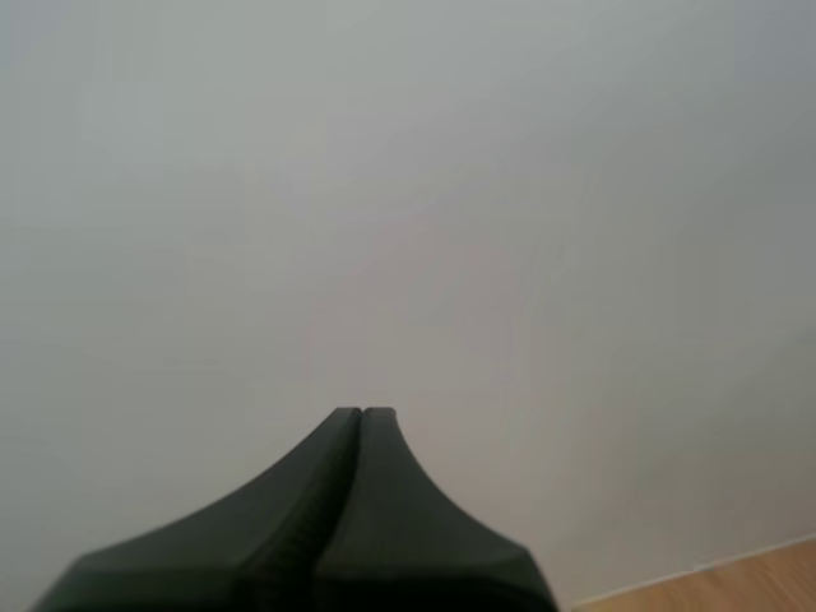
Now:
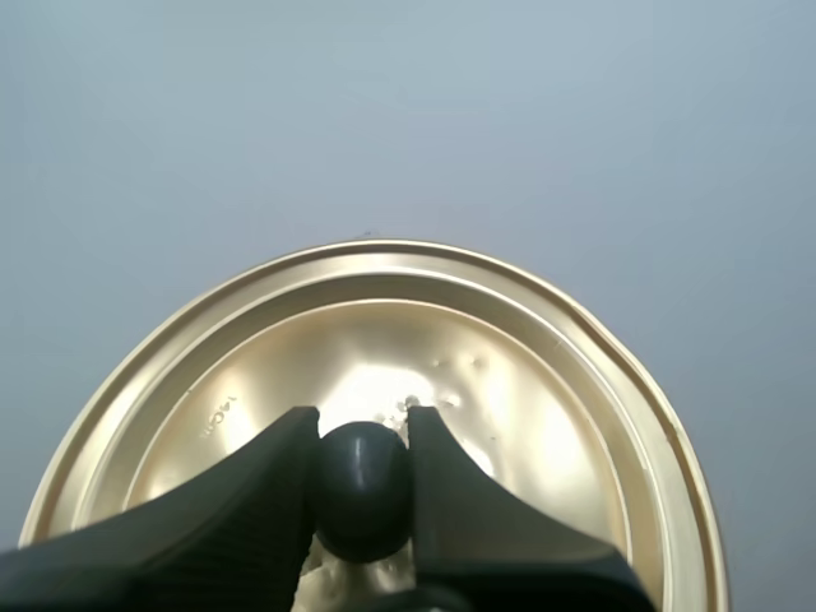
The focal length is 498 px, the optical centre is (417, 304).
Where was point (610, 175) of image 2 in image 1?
out of view
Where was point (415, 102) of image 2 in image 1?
out of view
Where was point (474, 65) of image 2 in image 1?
out of view
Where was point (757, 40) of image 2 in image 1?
out of view
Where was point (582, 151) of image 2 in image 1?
out of view
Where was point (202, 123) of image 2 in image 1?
out of view
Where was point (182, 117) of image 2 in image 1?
out of view
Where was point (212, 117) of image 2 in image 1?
out of view
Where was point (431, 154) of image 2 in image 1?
out of view
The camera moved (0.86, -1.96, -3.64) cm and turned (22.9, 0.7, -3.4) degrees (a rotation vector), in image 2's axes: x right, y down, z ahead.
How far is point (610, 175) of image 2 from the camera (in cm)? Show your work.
Match in image 1: out of view, so can't triangulate
Depth by eye ≈ 27.2 cm
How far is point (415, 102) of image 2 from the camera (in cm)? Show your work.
Match in image 1: out of view, so can't triangulate
Depth by eye ≈ 29.1 cm
